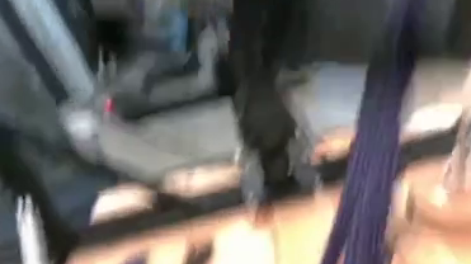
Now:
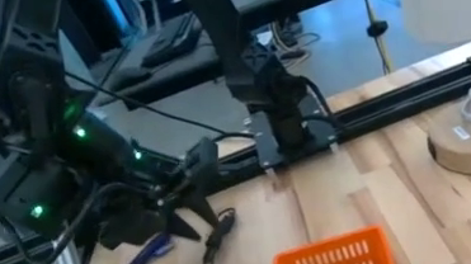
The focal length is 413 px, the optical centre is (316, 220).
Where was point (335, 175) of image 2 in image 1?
[316, 221]
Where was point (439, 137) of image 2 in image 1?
[420, 193]
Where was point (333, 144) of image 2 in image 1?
[318, 187]
